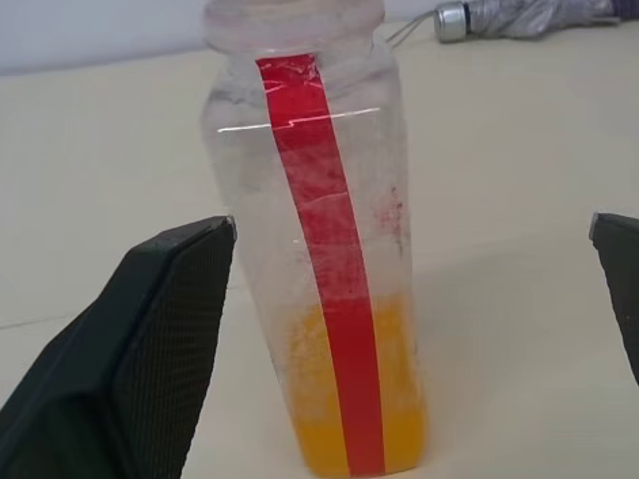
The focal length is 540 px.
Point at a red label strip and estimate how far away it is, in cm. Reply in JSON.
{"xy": [297, 106], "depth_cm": 11.9}
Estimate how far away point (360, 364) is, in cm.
15.5
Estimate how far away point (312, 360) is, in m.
0.154
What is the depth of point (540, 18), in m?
0.493
